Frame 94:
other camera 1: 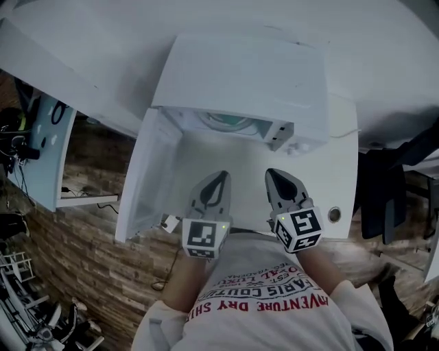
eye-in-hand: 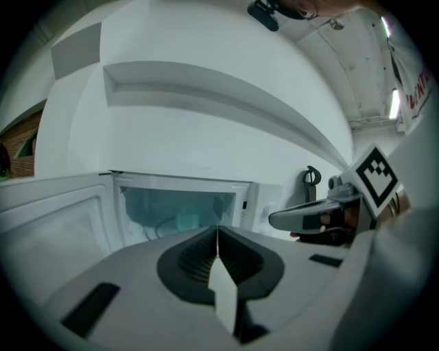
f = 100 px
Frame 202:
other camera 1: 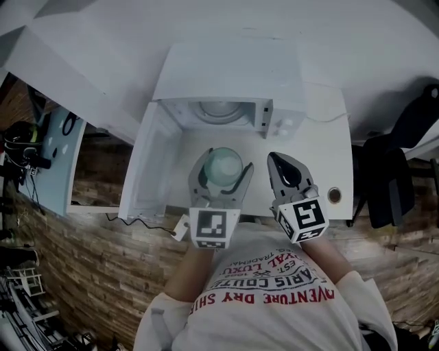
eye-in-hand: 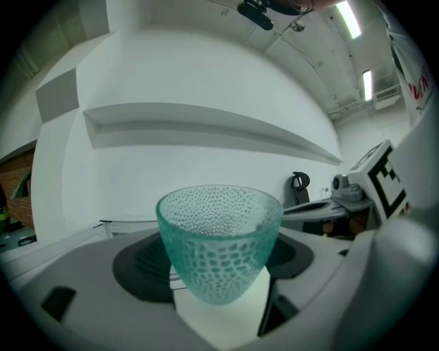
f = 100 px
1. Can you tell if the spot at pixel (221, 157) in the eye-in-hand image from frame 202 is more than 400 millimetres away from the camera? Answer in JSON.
{"value": true}
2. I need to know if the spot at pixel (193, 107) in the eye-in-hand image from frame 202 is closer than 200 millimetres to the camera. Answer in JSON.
{"value": false}
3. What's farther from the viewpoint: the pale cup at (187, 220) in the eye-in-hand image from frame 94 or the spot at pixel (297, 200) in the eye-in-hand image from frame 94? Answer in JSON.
{"value": "spot at pixel (297, 200) in the eye-in-hand image from frame 94"}
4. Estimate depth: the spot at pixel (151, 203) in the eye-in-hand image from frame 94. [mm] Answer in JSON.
{"value_mm": 406}
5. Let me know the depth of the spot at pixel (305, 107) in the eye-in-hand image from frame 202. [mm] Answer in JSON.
{"value_mm": 1018}
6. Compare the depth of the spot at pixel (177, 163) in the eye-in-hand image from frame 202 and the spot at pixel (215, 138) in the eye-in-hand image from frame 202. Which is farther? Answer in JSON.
{"value": "spot at pixel (215, 138) in the eye-in-hand image from frame 202"}
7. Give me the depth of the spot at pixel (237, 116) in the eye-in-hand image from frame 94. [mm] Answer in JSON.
{"value_mm": 537}
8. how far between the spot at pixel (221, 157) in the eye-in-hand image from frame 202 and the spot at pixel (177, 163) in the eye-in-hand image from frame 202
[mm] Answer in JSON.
{"value_mm": 256}
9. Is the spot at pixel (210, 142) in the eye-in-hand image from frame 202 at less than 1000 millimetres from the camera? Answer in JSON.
{"value": true}
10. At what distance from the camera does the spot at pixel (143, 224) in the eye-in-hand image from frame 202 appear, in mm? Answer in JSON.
{"value_mm": 199}
